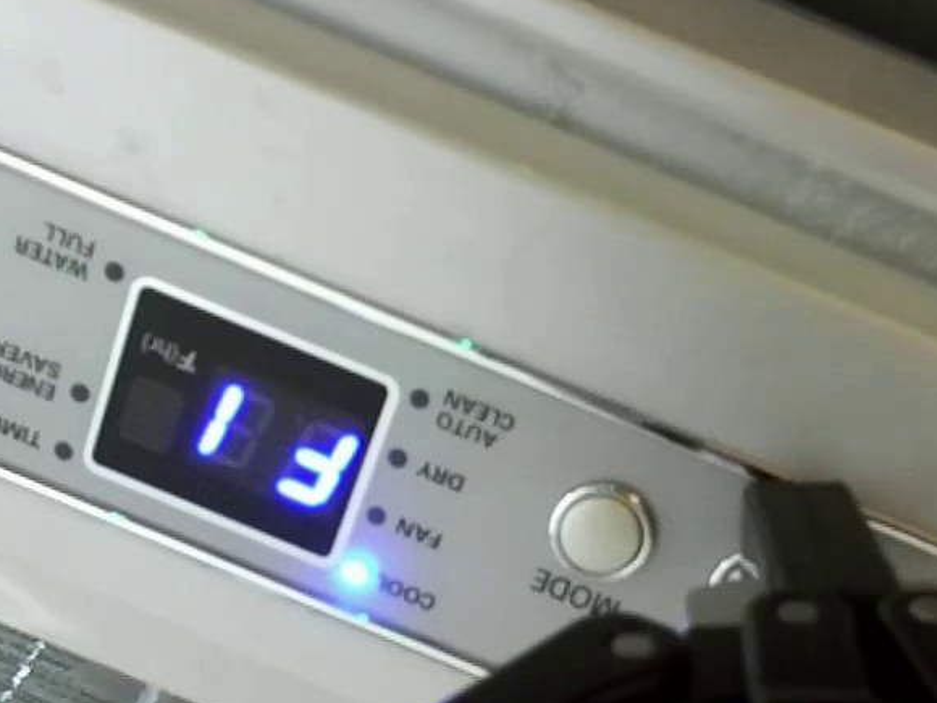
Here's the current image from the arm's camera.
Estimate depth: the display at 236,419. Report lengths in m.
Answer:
0.179
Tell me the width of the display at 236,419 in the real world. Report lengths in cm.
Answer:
4.1
